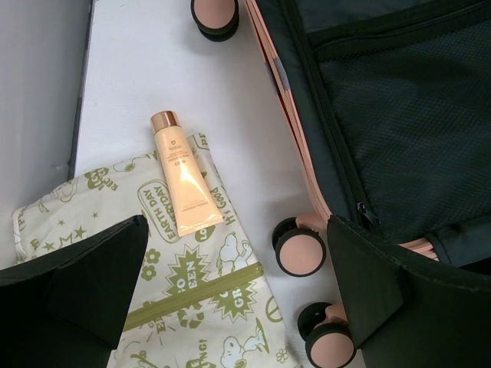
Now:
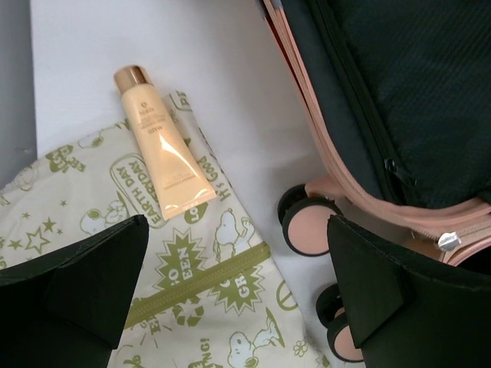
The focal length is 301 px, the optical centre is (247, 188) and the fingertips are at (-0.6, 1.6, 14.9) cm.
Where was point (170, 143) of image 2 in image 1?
[190, 174]
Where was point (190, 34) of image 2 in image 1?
[215, 91]
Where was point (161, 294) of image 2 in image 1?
[169, 299]
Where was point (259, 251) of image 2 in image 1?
[254, 269]
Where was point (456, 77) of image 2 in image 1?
[411, 148]
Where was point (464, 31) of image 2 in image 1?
[418, 116]
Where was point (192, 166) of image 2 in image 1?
[206, 195]
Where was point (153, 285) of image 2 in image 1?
[162, 291]
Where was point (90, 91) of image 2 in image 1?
[128, 126]
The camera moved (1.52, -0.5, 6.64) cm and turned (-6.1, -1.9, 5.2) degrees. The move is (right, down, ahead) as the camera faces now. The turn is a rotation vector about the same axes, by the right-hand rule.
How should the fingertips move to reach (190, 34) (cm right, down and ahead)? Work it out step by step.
In image 1: (215, 91)
Lens distortion: small
With the camera's turn undone = (215, 91) rotated by (6.1, 1.9, -5.2) degrees = (213, 58)
Parallax in y = 58 - 34 = 24 px
Pixels from centre = 58 - 188 = -130 px
Depth = (focal length * move down - pixels from centre * move ahead) / parallax = (301 * (-0.5) - (-130) * 6.64) / 24 = (-150.5 - (-863.2)) / 24 = 712.7 / 24 = 29.7 cm
Right of the camera = (x - centre x) * depth / focal length = (190 - 247) * 29.7 / 301 = -5.6 cm
Down from the camera = (y - centre y) * depth / focal length = (34 - 188) * 29.7 / 301 = -15.2 cm
Offset = (right, down, depth) - fingertips = (-5.6, -15.2, 29.7) - (-0.6, 1.6, 14.9) = (-5.0, -16.8, 14.8) cm
Would closing now pinch that exact spot? no
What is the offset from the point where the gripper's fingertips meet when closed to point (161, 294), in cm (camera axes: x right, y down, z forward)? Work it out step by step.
In image 1: (169, 299)
Lens distortion: small
With the camera's turn undone = (169, 299) rotated by (6.1, 1.9, -5.2) degrees = (190, 269)
Parallax in x = 190 - 161 = 29 px
Pixels from centre = 190 - 247 = -57 px
Depth = (focal length * move right - pixels from centre * move ahead) / parallax = (301 * 1.52 - (-57) * 6.64) / 29 = (457.52 - (-378.48)) / 29 = 836 / 29 = 28.8 cm
Right of the camera = (x - centre x) * depth / focal length = (161 - 247) * 28.8 / 301 = -8.2 cm
Down from the camera = (y - centre y) * depth / focal length = (294 - 188) * 28.8 / 301 = 10.1 cm
Offset = (right, down, depth) - fingertips = (-8.2, 10.1, 28.8) - (-0.6, 1.6, 14.9) = (-7.6, 8.5, 13.9) cm
Would closing now pinch that exact spot? no
